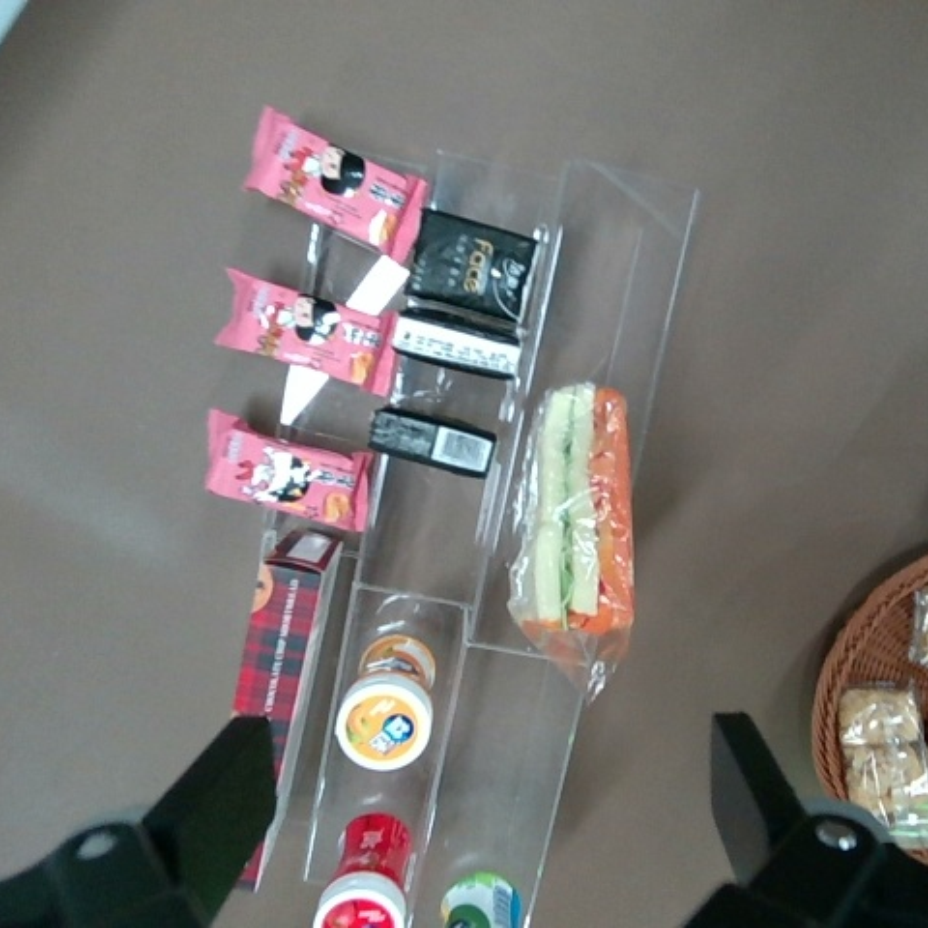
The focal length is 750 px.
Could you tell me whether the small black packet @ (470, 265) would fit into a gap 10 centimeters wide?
yes
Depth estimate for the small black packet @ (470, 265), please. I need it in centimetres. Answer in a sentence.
Its depth is about 44.1 centimeters.
